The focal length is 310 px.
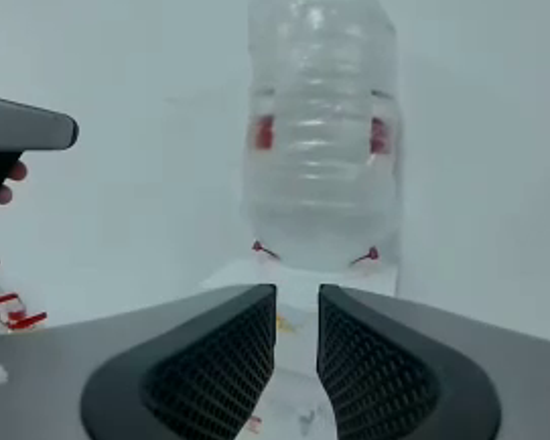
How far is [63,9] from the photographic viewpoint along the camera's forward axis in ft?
2.940

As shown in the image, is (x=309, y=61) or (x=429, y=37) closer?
(x=309, y=61)

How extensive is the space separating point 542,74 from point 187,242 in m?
0.966

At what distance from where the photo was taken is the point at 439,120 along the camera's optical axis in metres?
0.582

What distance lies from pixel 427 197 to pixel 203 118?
1.888 feet

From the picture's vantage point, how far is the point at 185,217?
82.4cm

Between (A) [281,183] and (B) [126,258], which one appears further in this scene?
(B) [126,258]

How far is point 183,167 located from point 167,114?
0.157 metres

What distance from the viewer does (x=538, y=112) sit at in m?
0.506

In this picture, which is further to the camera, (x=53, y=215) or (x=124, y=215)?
(x=53, y=215)

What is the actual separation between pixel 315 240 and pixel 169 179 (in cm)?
50.7

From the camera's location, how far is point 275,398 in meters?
0.511

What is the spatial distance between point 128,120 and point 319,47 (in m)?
0.681

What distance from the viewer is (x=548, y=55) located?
1.534ft

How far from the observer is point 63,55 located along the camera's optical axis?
3.007 ft

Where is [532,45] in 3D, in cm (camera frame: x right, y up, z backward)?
(58.0, 35.4, -47.5)

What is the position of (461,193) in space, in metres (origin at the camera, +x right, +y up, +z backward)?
(0.398, 0.041, -0.596)

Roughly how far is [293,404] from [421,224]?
43.0 cm

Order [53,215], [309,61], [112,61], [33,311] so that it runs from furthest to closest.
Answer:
[33,311] > [53,215] > [112,61] > [309,61]

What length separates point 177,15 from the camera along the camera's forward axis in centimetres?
73.4

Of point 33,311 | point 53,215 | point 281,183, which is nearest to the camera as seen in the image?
point 281,183

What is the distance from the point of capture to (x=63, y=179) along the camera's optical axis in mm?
981

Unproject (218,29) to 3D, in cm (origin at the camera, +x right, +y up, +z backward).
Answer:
(-15.9, 49.6, -70.2)
